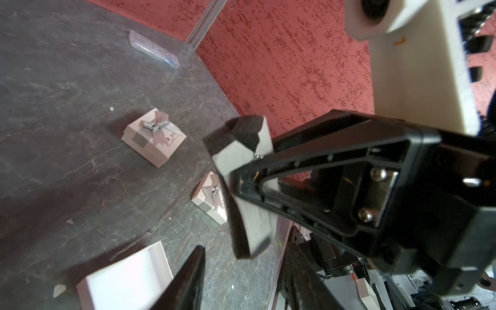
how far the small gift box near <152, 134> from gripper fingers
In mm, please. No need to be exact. 255
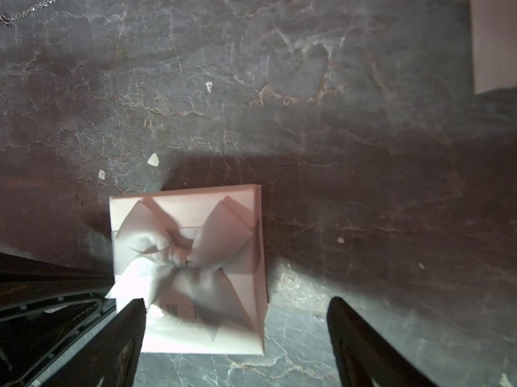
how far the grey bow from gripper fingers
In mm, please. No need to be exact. 27
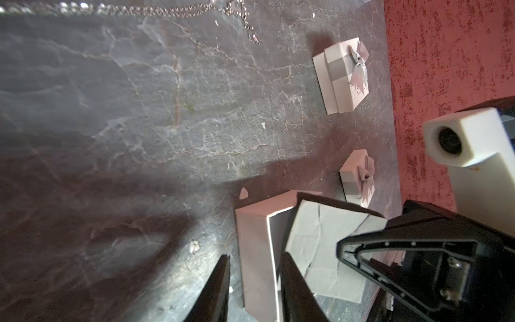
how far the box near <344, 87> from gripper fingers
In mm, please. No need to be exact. 212
